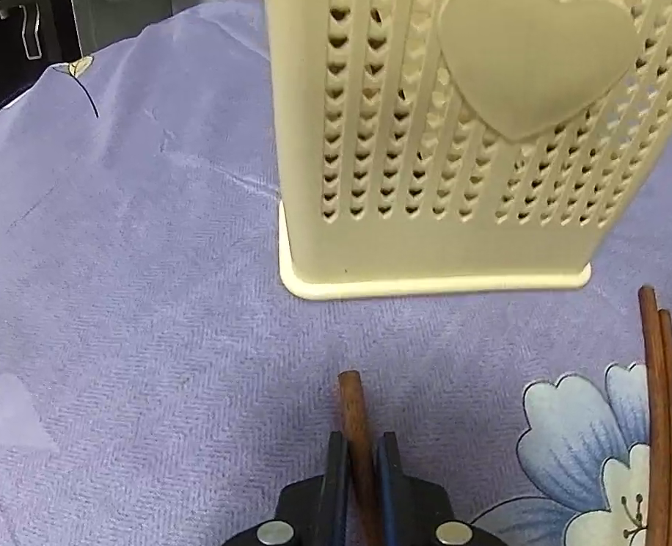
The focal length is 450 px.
Prompt: What's the depth of the point at (667, 504) in this frame?
1: 0.05 metres 2: 0.02 metres 3: 0.11 metres
Response: 3

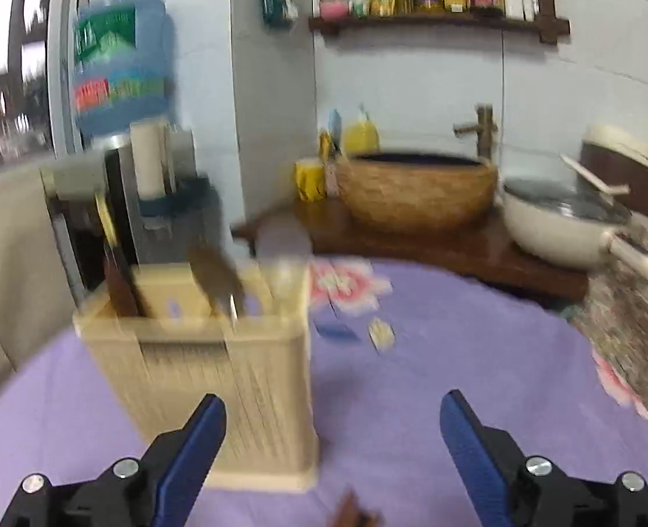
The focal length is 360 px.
Prompt: What's the depth of the point at (619, 420) in this frame?
1: 0.23 metres 2: 0.43 metres
Response: 1

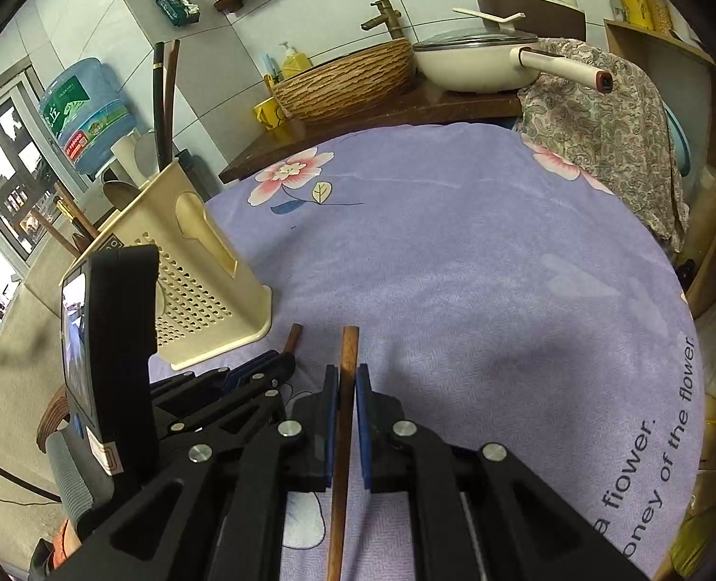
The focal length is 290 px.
Prompt: What's the depth of the point at (595, 238) in this frame?
1: 0.16 metres 2: 0.09 metres
Response: 1

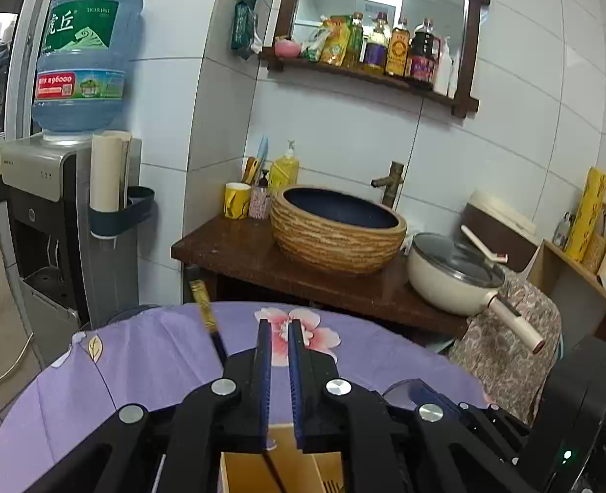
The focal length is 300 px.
Prompt: What's the depth of the point at (214, 4) in this frame?
1: 1.00 metres 2: 0.53 metres
Response: 2

